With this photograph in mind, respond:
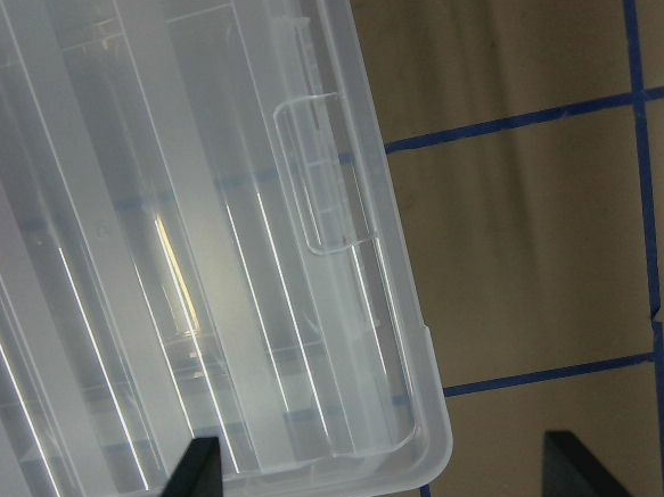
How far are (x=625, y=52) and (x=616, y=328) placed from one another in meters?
0.242

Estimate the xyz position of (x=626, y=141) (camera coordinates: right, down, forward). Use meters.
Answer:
(0.253, -0.092, 0.451)

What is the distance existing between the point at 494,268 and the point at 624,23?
229 mm

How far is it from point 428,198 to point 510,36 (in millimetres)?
148

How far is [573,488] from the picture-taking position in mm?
124

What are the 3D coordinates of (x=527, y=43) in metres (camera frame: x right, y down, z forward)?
(0.163, -0.170, 0.440)

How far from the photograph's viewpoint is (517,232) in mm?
472

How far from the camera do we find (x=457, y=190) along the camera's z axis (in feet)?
1.531

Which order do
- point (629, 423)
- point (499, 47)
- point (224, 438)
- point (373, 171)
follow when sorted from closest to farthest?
point (373, 171) < point (224, 438) < point (499, 47) < point (629, 423)

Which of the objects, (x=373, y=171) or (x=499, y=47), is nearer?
(x=373, y=171)

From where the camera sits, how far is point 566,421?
507 mm

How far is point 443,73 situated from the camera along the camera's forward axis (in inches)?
17.61

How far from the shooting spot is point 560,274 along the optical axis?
477mm

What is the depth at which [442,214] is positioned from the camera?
0.471 meters

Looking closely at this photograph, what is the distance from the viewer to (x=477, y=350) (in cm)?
49.6

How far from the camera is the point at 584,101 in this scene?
44.6 cm

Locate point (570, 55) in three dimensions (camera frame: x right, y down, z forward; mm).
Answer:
(198, -161, 439)

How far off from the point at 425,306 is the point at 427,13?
25.4 centimetres

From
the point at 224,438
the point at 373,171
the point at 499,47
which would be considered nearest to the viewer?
the point at 373,171

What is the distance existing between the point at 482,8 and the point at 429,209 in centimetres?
17.1

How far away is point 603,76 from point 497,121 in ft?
0.306

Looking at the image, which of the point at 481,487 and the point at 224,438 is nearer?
the point at 224,438

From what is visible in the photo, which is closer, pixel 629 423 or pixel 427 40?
pixel 427 40
